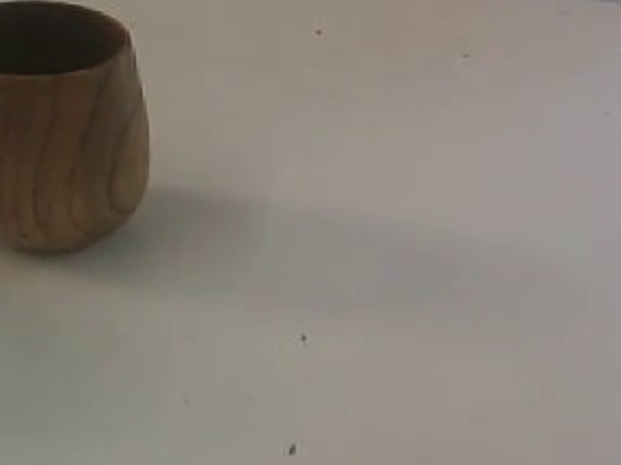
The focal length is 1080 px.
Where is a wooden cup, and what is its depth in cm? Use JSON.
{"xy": [38, 95], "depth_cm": 36.8}
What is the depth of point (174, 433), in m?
0.355
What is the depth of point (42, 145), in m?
0.378
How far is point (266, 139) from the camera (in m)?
0.521
